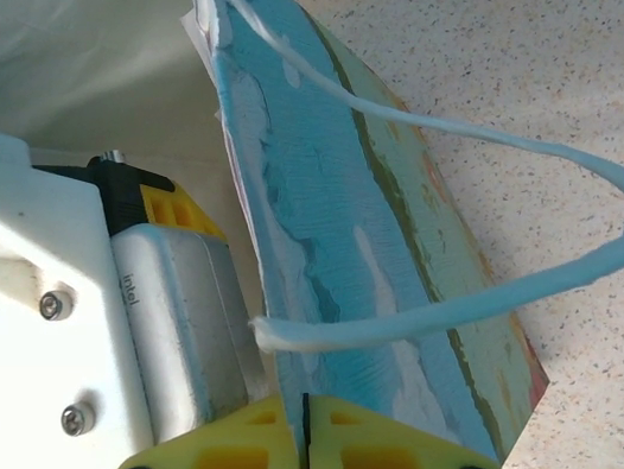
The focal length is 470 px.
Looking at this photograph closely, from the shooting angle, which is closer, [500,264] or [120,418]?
[120,418]

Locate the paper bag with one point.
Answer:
(367,228)

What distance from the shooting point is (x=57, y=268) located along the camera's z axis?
0.079 m

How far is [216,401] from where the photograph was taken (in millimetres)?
81

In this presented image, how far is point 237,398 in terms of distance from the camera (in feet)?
0.285

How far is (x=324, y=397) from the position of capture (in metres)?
0.086

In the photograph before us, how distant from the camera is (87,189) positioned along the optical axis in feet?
0.282

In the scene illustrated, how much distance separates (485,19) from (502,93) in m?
0.054

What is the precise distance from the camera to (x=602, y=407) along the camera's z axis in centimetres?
28.8

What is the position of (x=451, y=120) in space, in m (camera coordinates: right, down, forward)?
(0.097, -0.079, 0.328)

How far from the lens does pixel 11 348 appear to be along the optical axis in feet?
0.284

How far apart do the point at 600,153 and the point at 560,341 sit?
121 millimetres

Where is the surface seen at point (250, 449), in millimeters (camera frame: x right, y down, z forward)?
(-9, 33, 69)

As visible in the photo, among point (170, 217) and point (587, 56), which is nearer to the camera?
point (170, 217)

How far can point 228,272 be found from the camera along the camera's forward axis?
9.9 centimetres

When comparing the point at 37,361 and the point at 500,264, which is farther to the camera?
the point at 500,264

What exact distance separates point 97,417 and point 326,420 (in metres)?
0.040

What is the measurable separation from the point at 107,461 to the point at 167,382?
18 mm
